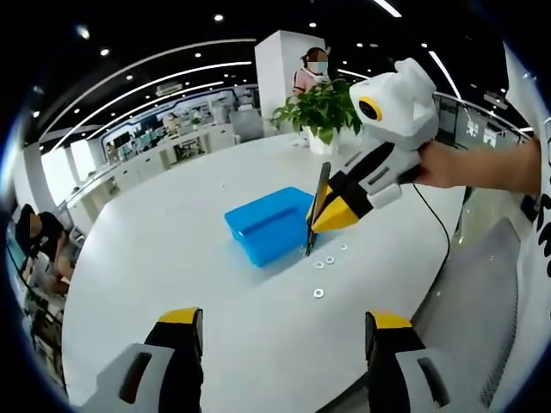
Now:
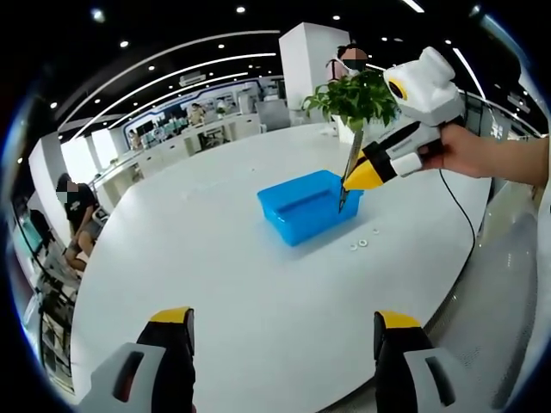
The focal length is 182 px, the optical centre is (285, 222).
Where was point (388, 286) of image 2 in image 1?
[356, 303]
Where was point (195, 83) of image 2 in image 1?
[171, 92]
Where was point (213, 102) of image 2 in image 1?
[189, 112]
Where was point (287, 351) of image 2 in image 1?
[260, 369]
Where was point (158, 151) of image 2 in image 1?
[135, 164]
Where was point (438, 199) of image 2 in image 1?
[410, 207]
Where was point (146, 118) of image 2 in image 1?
[123, 129]
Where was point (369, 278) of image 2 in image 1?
[337, 295]
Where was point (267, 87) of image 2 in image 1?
[242, 96]
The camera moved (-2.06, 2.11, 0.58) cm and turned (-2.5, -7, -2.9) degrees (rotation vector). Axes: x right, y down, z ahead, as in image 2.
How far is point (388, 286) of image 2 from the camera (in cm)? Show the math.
Match in image 1: (356, 303)
Lens distortion: too large to triangulate
Estimated depth ≈ 21.4 cm
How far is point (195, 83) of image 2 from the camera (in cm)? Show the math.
Match in image 1: (171, 92)
Lens distortion: too large to triangulate
Estimated depth ≈ 361.1 cm
